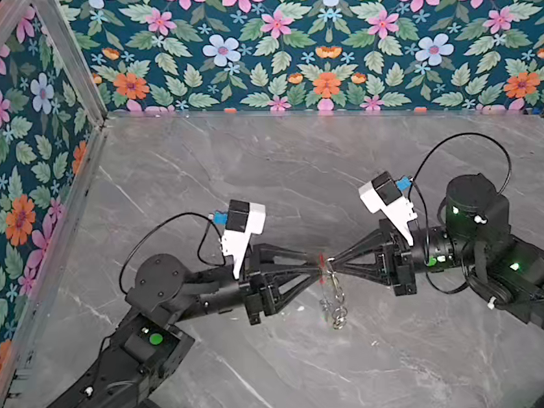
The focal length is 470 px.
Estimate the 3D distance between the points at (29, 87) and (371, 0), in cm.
74.5
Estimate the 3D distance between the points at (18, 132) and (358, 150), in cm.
73.7
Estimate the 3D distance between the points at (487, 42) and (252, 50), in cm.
55.2
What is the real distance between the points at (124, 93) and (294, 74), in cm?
44.1
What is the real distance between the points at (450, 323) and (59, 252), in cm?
81.6
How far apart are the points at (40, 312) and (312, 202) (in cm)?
58.9
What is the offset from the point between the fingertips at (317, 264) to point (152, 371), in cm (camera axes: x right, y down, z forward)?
-19.8, 11.1, -6.7
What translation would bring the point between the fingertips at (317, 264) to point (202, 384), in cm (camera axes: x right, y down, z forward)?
-19.3, 25.4, 19.8
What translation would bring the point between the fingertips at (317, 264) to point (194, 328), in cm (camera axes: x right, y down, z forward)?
-22.1, 17.8, 26.1
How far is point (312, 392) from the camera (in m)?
0.817
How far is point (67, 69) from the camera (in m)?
1.122
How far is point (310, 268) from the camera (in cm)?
60.8
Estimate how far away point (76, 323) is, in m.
0.895
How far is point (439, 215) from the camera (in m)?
0.615
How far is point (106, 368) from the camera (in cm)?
53.8
